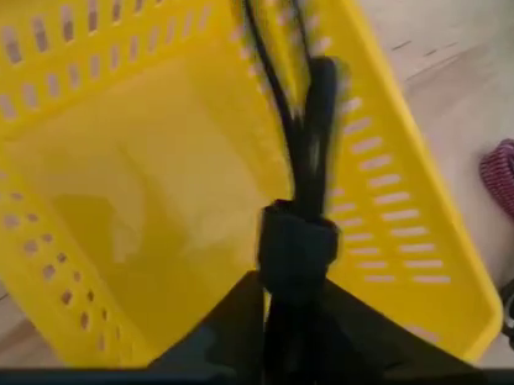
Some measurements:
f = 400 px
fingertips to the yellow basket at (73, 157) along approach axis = 3.3 centimeters.
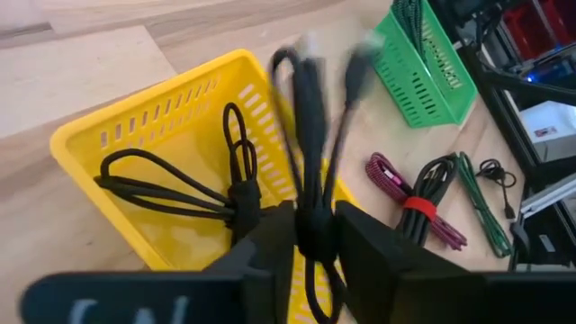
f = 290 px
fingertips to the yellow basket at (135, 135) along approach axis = 4.8 centimeters.
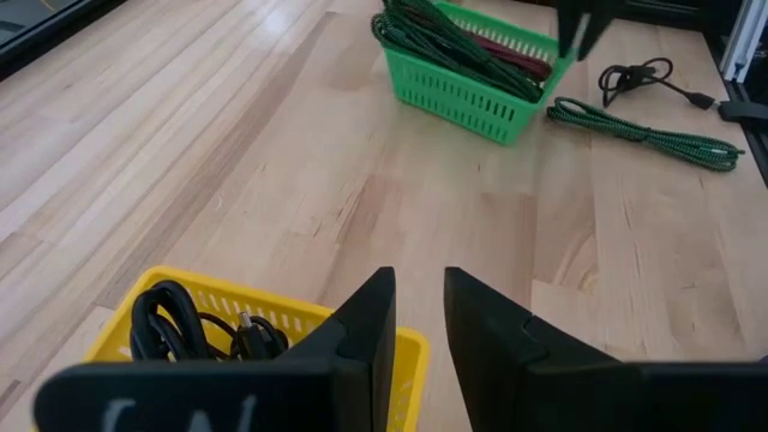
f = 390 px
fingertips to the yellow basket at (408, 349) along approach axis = 5.9 centimeters.
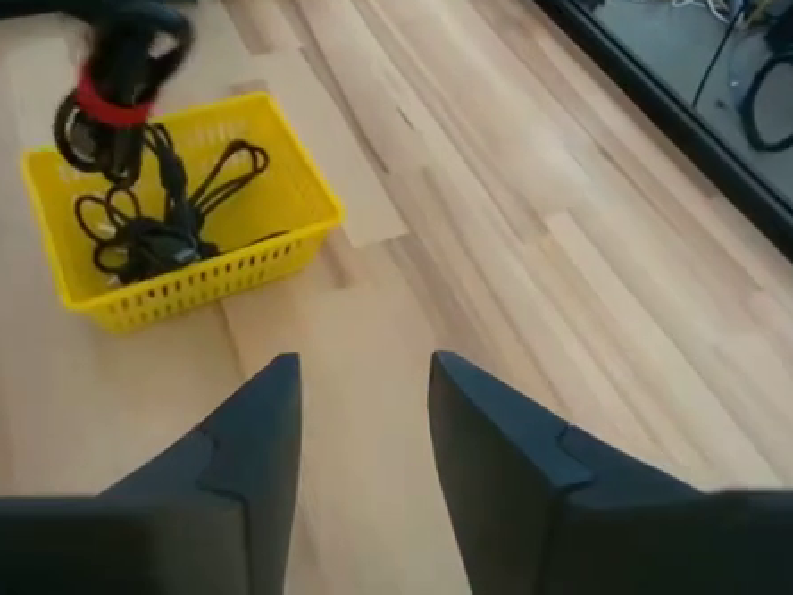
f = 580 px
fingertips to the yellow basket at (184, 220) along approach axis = 22.7 centimeters.
